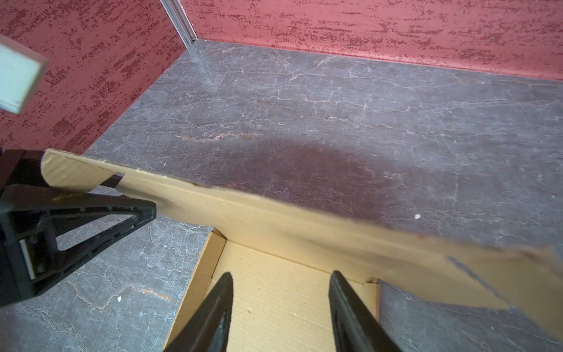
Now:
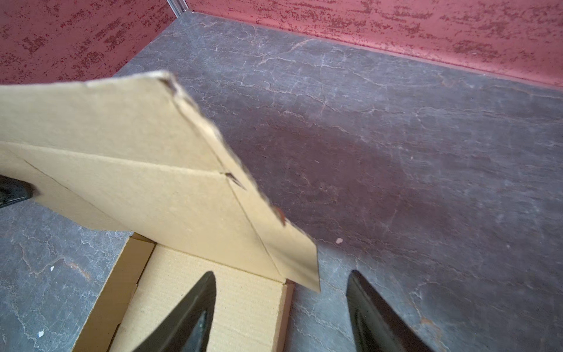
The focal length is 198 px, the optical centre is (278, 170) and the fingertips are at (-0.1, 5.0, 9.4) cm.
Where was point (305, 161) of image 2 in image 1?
[364, 156]
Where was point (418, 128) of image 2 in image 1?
[452, 118]
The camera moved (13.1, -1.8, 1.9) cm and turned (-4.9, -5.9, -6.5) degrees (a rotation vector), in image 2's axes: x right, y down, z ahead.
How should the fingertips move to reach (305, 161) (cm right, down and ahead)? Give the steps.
In image 1: (364, 156)
Lens distortion: small
Corrected for the turn = (364, 156) rotated by (4.9, 5.9, 6.5) degrees = (392, 149)
Shift in x = 392 - 305 = 87 px
Pixels from centre = 392 - 278 = 114 px
Depth = (focal length * move right - pixels from centre * move ahead) / shift = (198 * 13.1 - 114 * 1.9) / 87 = (2593.8 - 216.6) / 87 = 2377.2 / 87 = 27.3 cm
Right of the camera = (x - centre x) * depth / focal length = (305 - 278) * 27.3 / 198 = 3.7 cm
Down from the camera = (y - centre y) * depth / focal length = (161 - 170) * 27.3 / 198 = -1.2 cm
Offset = (right, down, depth) - fingertips = (3.7, -1.2, 27.3) - (-0.1, 5.0, 9.4) = (3.8, -6.2, 17.9) cm
Between the fingers? no
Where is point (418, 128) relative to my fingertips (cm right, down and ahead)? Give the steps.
In image 1: (452, 118)
Lens distortion: small
Corrected for the turn = (452, 118) rotated by (4.9, 5.9, 6.5) degrees = (504, 117)
Shift in x = 504 - 418 = 86 px
Pixels from centre = 504 - 278 = 226 px
Depth = (focal length * move right - pixels from centre * move ahead) / shift = (198 * 13.1 - 226 * 1.9) / 86 = (2593.8 - 429.4) / 86 = 2164.4 / 86 = 25.2 cm
Right of the camera ≈ 18.0 cm
Down from the camera ≈ -5.1 cm
Offset = (right, down, depth) - fingertips = (18.0, -5.1, 25.2) - (-0.1, 5.0, 9.4) = (18.1, -10.1, 15.8) cm
Between the fingers? no
